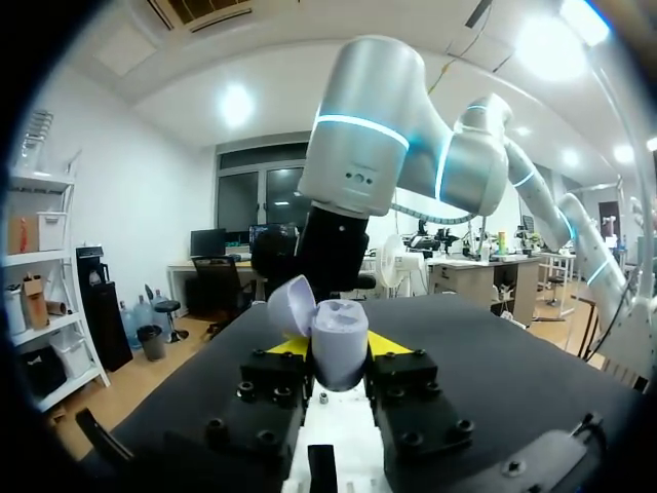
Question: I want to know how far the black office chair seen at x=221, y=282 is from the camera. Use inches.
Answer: 65.9 inches.

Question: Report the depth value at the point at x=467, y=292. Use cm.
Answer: 132.5 centimetres.

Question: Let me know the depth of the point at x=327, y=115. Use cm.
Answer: 16.3 centimetres.

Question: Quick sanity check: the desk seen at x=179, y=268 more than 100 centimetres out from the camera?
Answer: Yes.

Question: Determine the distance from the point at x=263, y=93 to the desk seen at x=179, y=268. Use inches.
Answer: 84.9 inches.

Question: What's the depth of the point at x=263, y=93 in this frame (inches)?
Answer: 67.2 inches.

